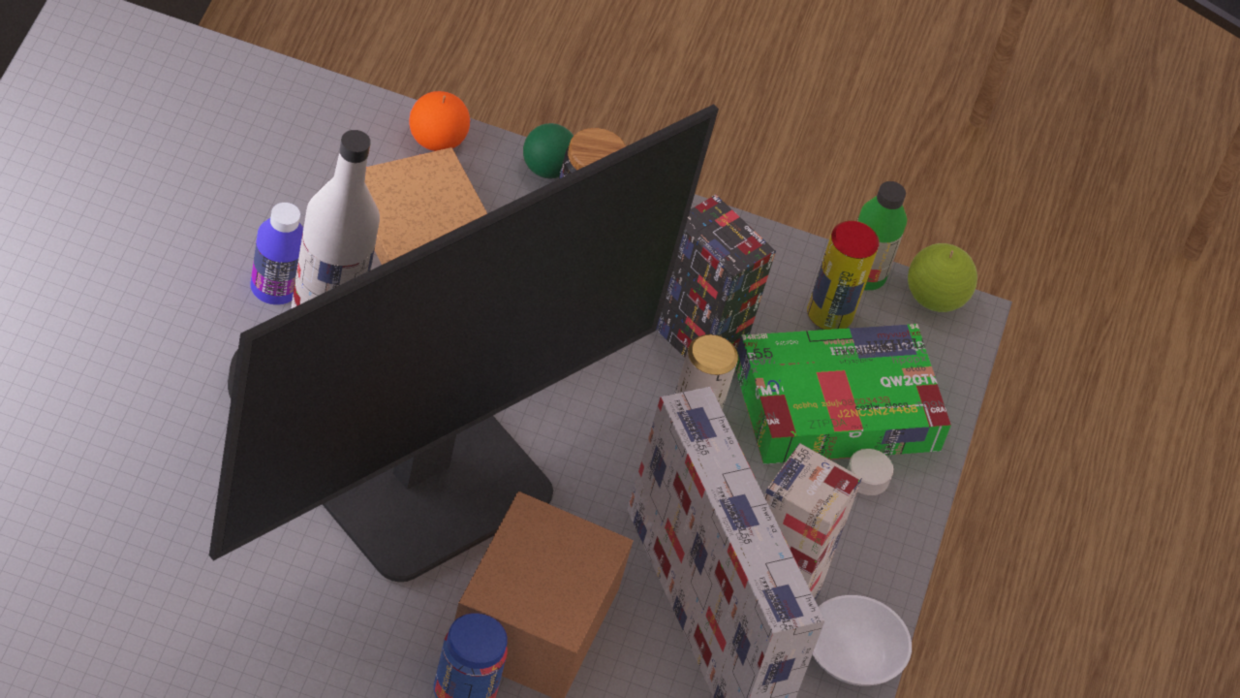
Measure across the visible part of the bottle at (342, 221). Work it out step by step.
Physical size ≈ 7.4 cm
Edge pixels: (306, 216), (378, 227)
Apparent size = √((378 - 306)² + (227 - 216)²) = 73 px
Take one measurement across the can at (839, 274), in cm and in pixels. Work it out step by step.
Physical size ≈ 5.3 cm
Edge pixels: (819, 268), (865, 283)
Apparent size = √((865 - 819)² + (283 - 268)²) = 48 px
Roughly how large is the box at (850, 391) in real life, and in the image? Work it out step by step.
Physical size ≈ 21.1 cm
Edge pixels: (744, 400), (938, 385)
Apparent size = √((938 - 744)² + (400 - 385)²) = 195 px
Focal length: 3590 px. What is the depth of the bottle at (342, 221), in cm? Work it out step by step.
Depth = focal length × physical size / apparent size = 3590 × 7.4 / 73 = 363.9 cm
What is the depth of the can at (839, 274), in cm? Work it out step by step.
Depth = focal length × physical size / apparent size = 3590 × 5.3 / 48 = 396.4 cm
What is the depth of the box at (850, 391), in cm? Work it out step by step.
Depth = focal length × physical size / apparent size = 3590 × 21.1 / 195 = 388.5 cm
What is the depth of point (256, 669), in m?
3.563
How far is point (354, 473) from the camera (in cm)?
359.3
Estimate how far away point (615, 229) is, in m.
3.584
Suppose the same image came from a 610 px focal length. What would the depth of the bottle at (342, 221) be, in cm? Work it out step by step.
Depth = focal length × physical size / apparent size = 610 × 7.4 / 73 = 61.8 cm
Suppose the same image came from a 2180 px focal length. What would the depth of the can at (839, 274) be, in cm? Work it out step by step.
Depth = focal length × physical size / apparent size = 2180 × 5.3 / 48 = 240.7 cm
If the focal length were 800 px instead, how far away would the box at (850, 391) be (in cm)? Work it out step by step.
Depth = focal length × physical size / apparent size = 800 × 21.1 / 195 = 86.6 cm
